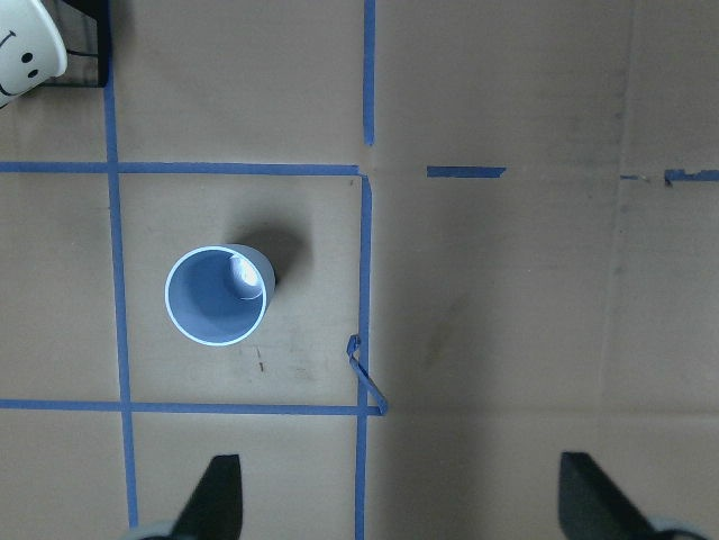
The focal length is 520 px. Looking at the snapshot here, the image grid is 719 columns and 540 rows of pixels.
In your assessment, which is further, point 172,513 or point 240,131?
point 172,513

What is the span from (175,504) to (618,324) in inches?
19.27

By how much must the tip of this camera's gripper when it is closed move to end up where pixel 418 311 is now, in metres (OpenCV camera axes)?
(0.041, -0.017, 0.350)

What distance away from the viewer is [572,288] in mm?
503

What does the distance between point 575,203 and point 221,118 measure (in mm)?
340

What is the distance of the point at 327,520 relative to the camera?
21.60 inches

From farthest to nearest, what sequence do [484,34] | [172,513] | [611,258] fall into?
[172,513] → [611,258] → [484,34]

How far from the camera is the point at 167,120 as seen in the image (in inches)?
19.05

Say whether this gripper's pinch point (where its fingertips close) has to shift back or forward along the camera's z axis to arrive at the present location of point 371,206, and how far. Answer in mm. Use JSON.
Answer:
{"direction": "forward", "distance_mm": 333}

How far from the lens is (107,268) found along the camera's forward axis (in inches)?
19.98

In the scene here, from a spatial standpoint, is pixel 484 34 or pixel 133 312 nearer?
pixel 484 34

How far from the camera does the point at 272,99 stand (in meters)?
0.479

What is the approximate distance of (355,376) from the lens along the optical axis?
0.522 m

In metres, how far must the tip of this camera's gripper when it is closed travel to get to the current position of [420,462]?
0.404

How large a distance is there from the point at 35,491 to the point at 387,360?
39.9 cm

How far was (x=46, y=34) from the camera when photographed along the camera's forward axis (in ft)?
1.224

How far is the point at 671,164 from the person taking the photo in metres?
0.482

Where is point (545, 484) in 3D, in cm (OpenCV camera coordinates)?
(18.7, 22.3, 53.8)

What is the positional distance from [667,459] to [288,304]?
419mm

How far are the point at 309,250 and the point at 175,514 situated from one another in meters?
0.318

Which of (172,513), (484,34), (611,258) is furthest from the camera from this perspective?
(172,513)

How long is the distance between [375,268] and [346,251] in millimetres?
33

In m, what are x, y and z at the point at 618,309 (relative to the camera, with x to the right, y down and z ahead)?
(0.247, 0.040, 0.506)

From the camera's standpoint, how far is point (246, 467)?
0.540 meters

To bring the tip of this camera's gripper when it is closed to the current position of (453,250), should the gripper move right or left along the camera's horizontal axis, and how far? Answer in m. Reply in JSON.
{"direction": "right", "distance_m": 0.074}

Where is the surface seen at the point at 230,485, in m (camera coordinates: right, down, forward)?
(-0.034, 0.055, 0.133)
